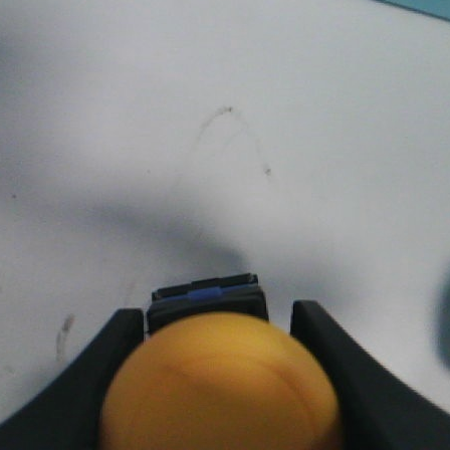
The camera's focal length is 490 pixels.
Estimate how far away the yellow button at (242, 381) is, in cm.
7.5
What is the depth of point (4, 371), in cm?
14.9
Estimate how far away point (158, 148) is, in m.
0.156
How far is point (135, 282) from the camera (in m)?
0.153
